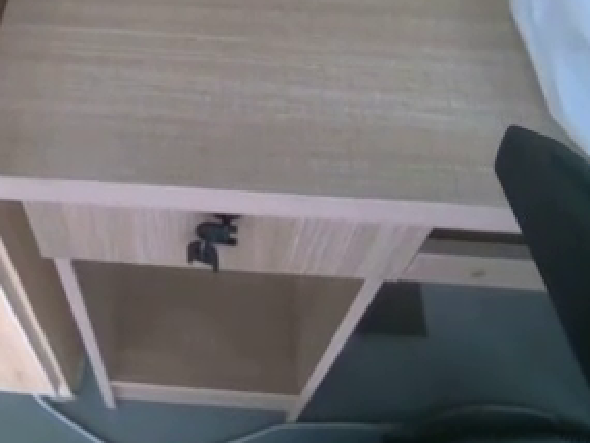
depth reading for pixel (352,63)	49 cm
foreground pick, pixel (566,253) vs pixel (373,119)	pixel (566,253)
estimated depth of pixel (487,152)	47 cm
